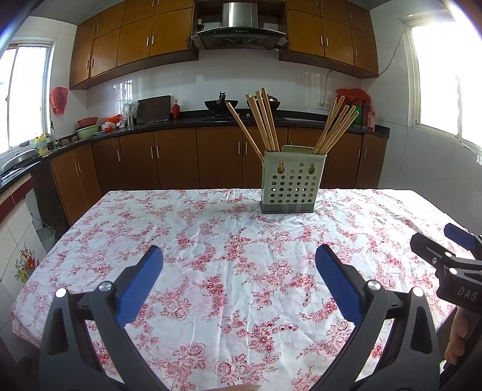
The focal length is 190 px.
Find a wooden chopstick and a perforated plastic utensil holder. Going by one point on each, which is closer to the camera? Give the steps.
Wooden chopstick: at (265, 98), depth ≈ 30.1 cm
Perforated plastic utensil holder: at (290, 190), depth ≈ 39.7 cm
Comparison: 30.1 < 39.7
Closer to the camera: wooden chopstick
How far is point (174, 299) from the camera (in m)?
0.212
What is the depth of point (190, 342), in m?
0.157
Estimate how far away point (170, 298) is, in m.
0.213
